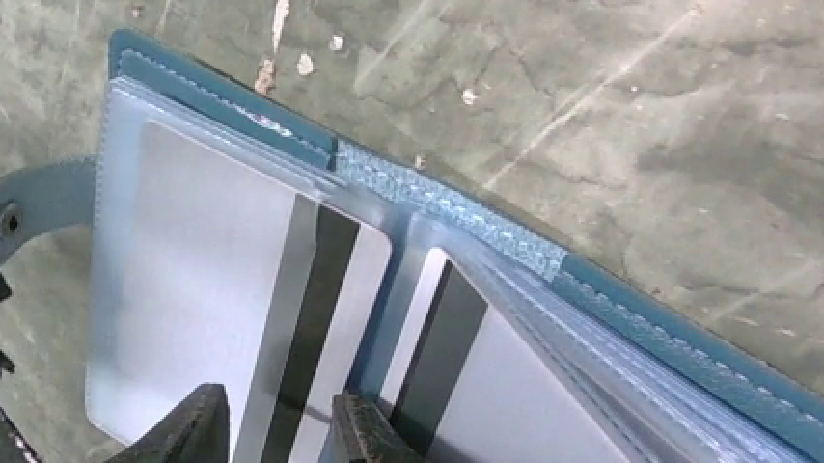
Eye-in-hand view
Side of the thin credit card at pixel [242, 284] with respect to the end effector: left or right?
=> Left, judging by the image.
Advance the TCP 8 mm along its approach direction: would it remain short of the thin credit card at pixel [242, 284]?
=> yes
